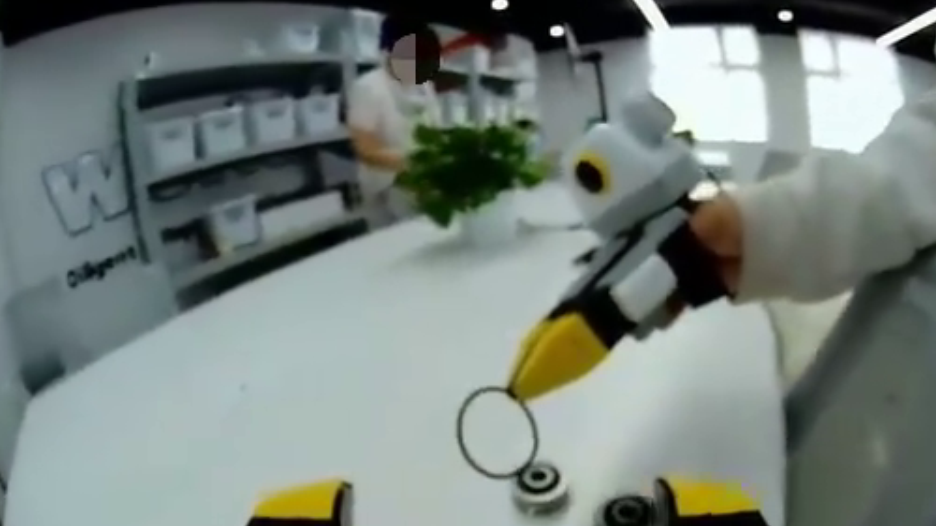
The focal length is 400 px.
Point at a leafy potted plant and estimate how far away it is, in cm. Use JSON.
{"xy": [463, 171], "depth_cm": 82.3}
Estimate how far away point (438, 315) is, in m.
0.590
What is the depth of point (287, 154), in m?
2.496
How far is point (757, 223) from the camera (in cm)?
21.1
